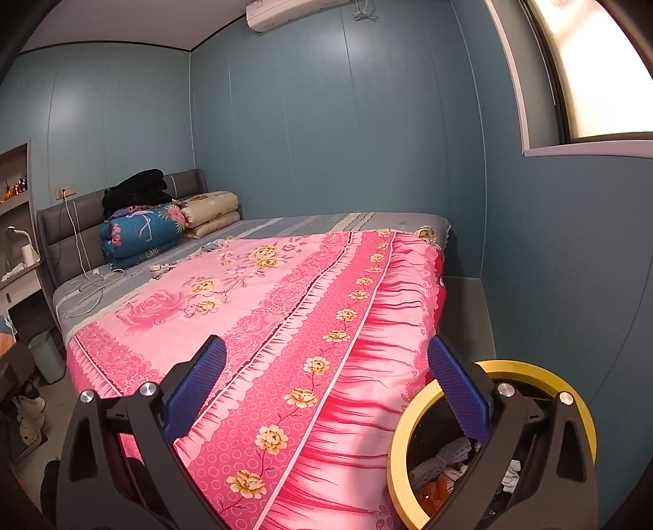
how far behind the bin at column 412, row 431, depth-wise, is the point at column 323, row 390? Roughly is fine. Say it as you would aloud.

one hundred fifty-two millimetres

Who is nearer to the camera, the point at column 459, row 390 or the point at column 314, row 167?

the point at column 459, row 390

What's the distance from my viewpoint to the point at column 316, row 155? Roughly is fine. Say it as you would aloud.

one thousand seven hundred ninety-six millimetres

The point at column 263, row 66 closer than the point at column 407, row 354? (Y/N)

N

